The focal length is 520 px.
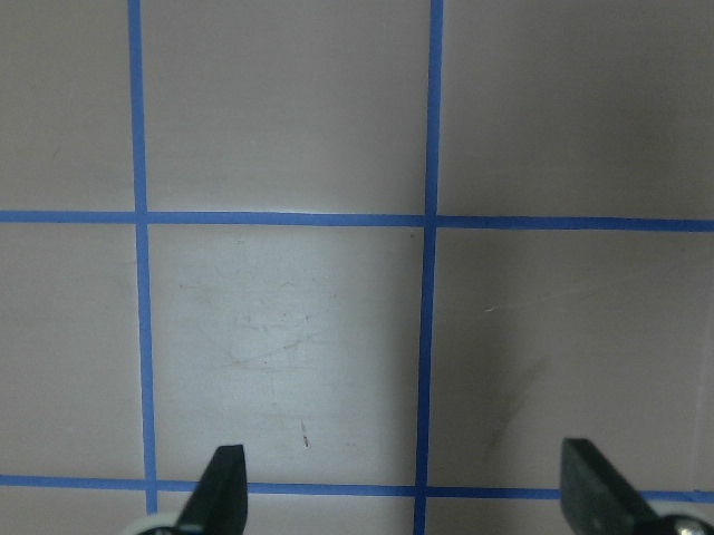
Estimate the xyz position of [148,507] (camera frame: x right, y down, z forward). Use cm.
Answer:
(-19.0, 21.5, 46.5)

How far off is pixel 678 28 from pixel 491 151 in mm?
173

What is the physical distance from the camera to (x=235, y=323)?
0.441m

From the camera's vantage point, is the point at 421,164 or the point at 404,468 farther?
the point at 404,468

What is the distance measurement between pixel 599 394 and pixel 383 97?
0.310 metres

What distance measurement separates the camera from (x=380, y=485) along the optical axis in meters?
0.459

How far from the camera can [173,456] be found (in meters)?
0.458

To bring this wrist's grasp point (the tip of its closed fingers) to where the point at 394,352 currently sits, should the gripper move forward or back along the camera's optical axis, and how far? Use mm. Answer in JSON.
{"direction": "forward", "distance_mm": 282}

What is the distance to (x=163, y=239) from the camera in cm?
43.2

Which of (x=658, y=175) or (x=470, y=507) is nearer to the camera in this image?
(x=658, y=175)

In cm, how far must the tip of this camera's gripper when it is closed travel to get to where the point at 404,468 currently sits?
32.0

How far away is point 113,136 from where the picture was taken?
421mm

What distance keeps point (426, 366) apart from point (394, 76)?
0.790ft

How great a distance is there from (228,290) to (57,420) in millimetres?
195

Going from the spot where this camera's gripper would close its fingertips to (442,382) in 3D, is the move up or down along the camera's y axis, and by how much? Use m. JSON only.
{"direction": "down", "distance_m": 0.040}

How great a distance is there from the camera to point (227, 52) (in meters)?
0.411

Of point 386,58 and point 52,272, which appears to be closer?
point 386,58

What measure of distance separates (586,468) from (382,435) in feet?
1.112

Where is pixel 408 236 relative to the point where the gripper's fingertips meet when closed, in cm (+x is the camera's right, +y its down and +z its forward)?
(2.8, -8.5, 26.9)

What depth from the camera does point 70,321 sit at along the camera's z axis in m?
0.443

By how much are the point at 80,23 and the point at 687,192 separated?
0.507m

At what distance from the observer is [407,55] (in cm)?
41.0

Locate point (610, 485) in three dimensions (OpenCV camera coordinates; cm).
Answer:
(5.8, 5.0, 11.9)

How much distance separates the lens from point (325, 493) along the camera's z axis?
0.460 m

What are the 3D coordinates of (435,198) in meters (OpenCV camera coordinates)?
(0.062, -0.058, 0.425)
